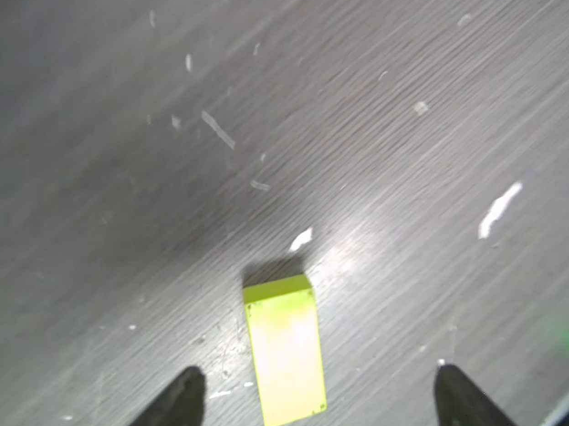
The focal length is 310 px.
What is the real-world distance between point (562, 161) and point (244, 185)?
181 millimetres

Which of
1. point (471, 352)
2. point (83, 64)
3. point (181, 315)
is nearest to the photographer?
point (83, 64)

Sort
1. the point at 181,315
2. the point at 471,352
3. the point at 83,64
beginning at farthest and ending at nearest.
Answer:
the point at 471,352, the point at 181,315, the point at 83,64

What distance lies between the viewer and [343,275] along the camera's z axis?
0.150 meters

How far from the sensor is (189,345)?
0.142 m

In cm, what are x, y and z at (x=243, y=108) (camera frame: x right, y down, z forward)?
(-1.6, -4.0, 12.8)

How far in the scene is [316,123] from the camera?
0.441 feet

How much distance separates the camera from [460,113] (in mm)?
146

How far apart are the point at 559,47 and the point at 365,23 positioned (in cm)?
11.3

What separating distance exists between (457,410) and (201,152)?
0.120m

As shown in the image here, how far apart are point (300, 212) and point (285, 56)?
0.204 feet

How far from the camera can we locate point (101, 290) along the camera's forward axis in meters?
0.131

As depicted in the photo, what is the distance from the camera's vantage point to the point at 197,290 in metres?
0.138

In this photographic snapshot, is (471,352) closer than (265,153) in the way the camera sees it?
No

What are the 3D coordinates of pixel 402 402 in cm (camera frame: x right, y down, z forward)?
(6.9, 10.3, 17.1)

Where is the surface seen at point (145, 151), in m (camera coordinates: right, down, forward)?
(-0.053, -0.022, 0.125)

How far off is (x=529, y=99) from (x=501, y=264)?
0.285 feet

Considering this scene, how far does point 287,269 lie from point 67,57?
0.112m

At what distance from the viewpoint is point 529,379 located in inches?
7.41

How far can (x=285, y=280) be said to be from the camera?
14.1 cm

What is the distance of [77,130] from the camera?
12.0 centimetres

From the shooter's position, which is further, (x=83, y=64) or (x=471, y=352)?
(x=471, y=352)
